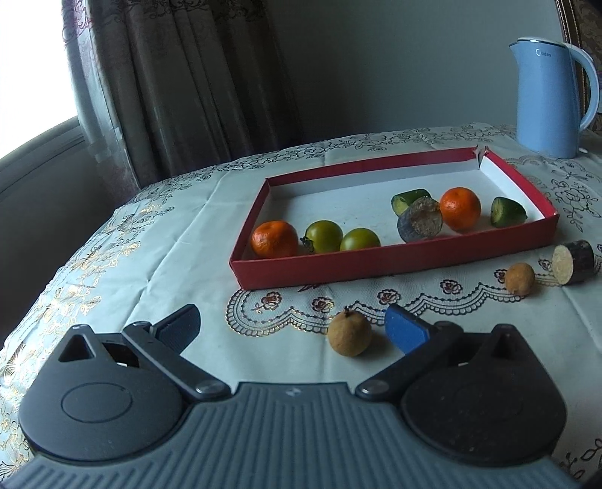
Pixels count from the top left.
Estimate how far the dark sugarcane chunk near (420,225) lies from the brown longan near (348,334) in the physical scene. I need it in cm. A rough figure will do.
approx 12 cm
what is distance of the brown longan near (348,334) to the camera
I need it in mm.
Depth: 162 mm.
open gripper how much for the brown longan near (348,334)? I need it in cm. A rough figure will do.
roughly 3 cm
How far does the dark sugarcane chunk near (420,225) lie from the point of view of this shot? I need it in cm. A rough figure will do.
Close to 22 cm.
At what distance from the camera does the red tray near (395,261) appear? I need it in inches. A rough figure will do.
I'd say 8 in.
